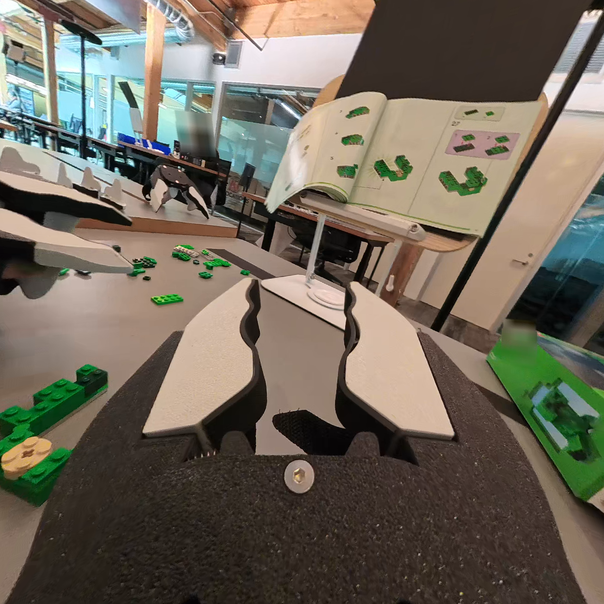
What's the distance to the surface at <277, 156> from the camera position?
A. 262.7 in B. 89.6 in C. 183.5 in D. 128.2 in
C
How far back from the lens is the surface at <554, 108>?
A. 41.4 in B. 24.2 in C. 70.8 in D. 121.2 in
A
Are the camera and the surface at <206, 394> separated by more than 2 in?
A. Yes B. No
A
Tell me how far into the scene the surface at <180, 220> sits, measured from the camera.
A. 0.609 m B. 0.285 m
A
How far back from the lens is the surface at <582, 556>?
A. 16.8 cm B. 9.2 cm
A
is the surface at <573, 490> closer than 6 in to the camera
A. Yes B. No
B
